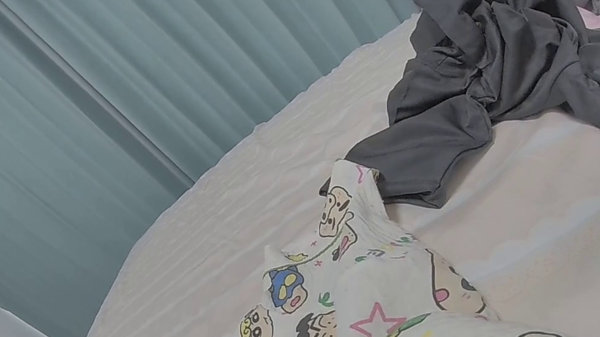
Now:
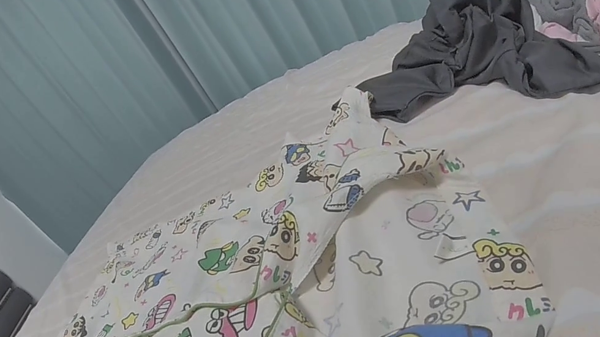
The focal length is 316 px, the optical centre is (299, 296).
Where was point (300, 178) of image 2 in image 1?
out of view
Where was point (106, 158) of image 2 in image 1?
[93, 253]
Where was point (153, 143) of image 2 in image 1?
[136, 230]
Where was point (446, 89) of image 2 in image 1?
[483, 137]
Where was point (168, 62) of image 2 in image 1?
[131, 144]
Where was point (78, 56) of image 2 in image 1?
[40, 156]
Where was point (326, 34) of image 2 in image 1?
[288, 77]
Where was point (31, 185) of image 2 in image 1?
[25, 292]
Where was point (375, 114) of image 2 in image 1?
[390, 203]
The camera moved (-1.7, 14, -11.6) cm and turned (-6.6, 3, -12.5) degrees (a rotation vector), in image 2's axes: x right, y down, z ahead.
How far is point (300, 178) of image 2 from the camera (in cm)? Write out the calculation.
In image 1: out of view, so can't triangulate
Depth ≈ 32.8 cm
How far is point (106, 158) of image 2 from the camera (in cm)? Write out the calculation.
In image 1: (93, 253)
Lens distortion: too large to triangulate
Depth ≈ 158.8 cm
